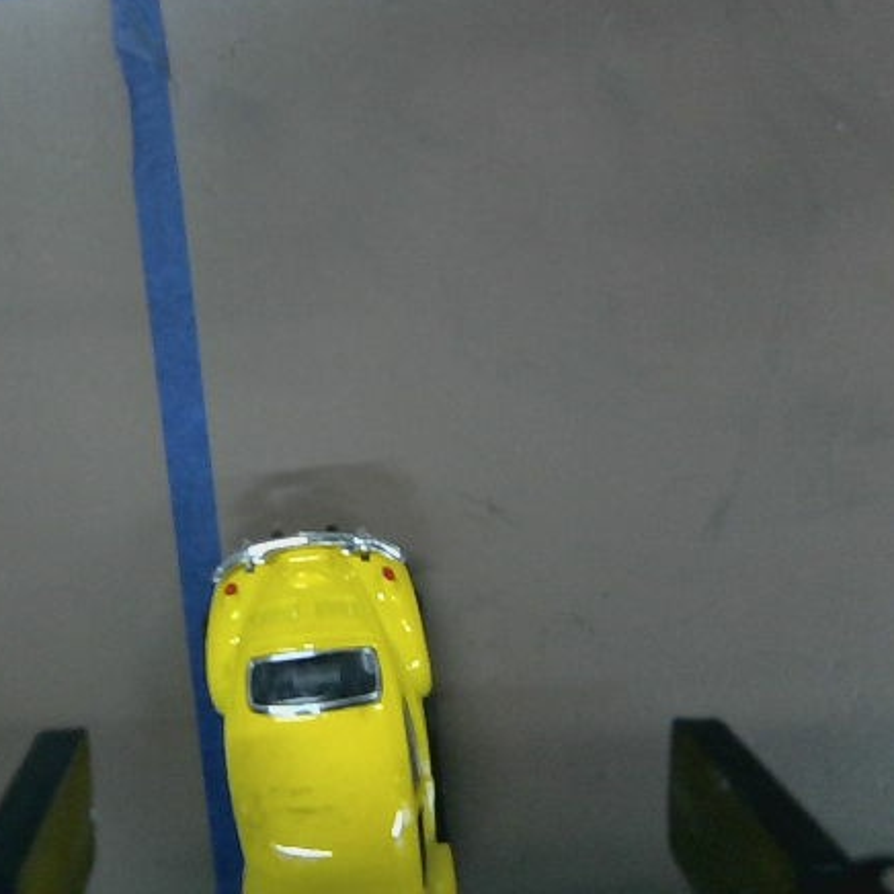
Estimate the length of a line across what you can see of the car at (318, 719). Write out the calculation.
True size ≈ 4.0 cm
Edges: (224, 730), (424, 707)
Size in the image = √((424 - 224)² + (730 - 707)²) = 201 px
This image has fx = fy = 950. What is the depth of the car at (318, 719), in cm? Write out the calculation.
Depth = focal length × true size / size in the image = 950 × 4.0 / 201 = 18.9 cm
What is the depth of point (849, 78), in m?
0.193
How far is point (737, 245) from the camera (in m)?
0.199
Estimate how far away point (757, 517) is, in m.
0.208
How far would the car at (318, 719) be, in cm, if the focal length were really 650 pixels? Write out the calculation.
Depth = focal length × true size / size in the image = 650 × 4.0 / 201 = 12.9 cm
